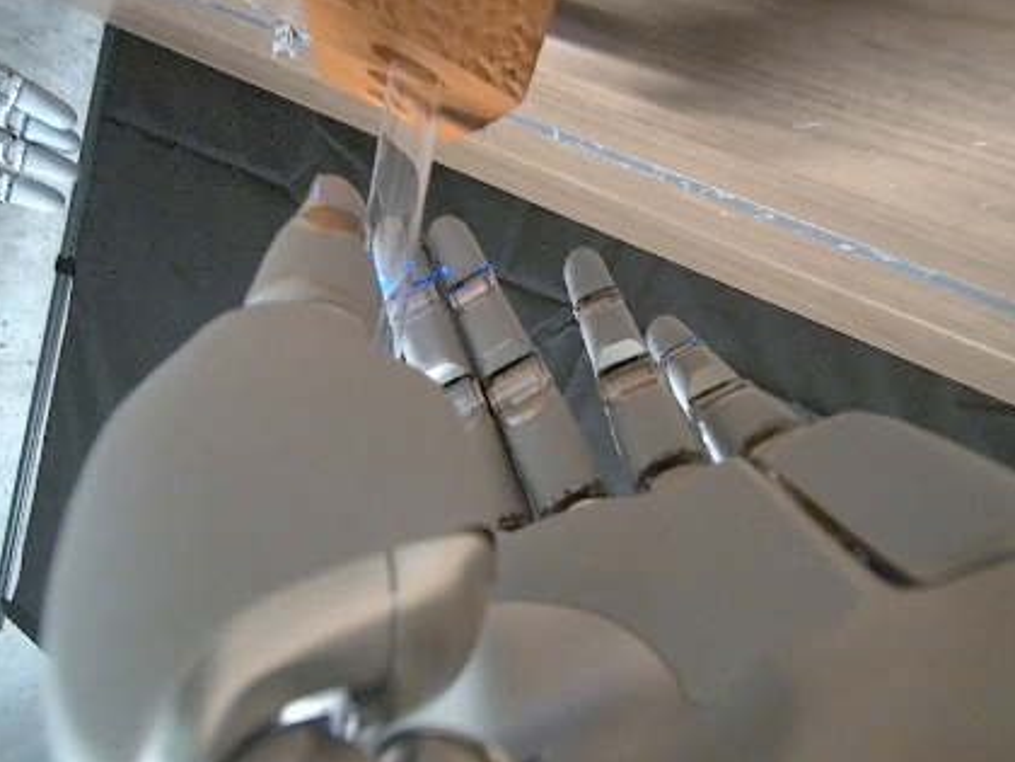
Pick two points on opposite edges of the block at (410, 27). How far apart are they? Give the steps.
True span: about 5.6 cm
Edge pixels: (310, 27), (547, 27)
Span in the image = 547 - 310 = 237 px
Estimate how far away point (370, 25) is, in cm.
11.6
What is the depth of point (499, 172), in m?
0.469
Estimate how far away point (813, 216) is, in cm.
23.3
